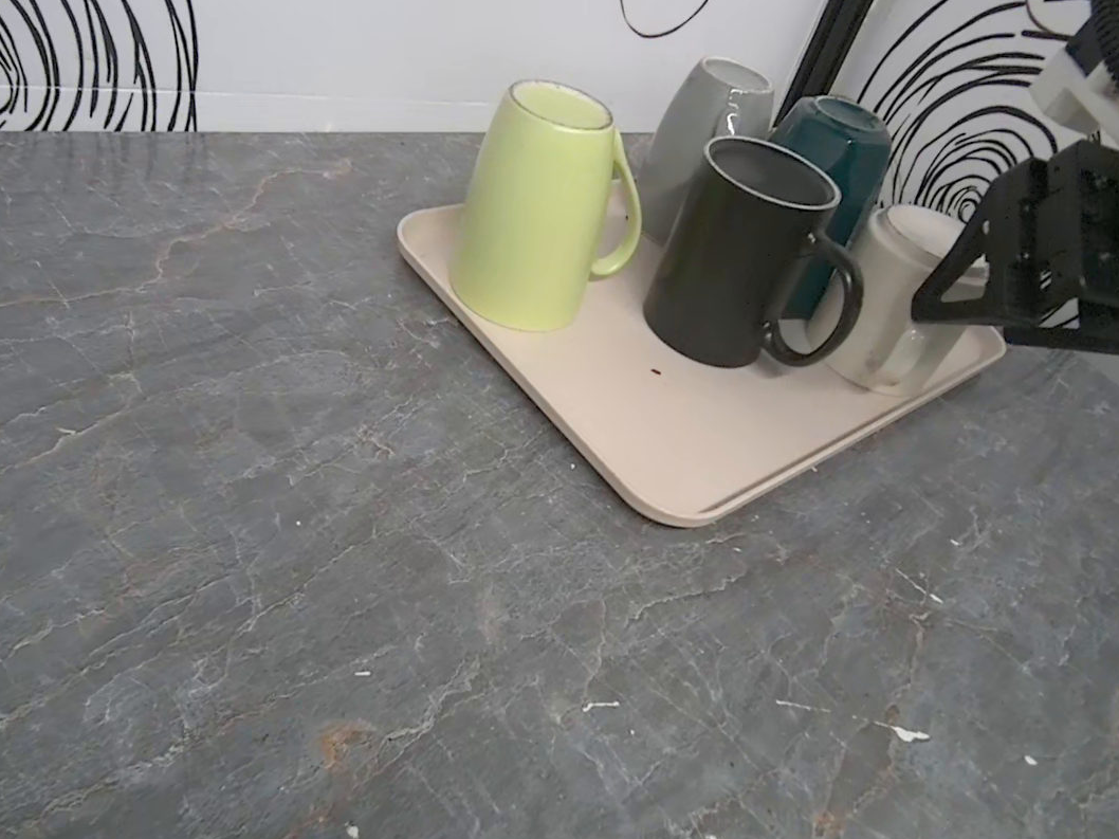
Q: Is the width of the black mug at <763, 199> under 7 centimetres? True or false?
A: false
Q: camera frame: the location of the black mug at <763, 199> relative to the white mug at <890, 353>, as left/right, up/down, forward/back distances?
A: 9.7 centimetres to the left, 6.4 centimetres up and 5.5 centimetres back
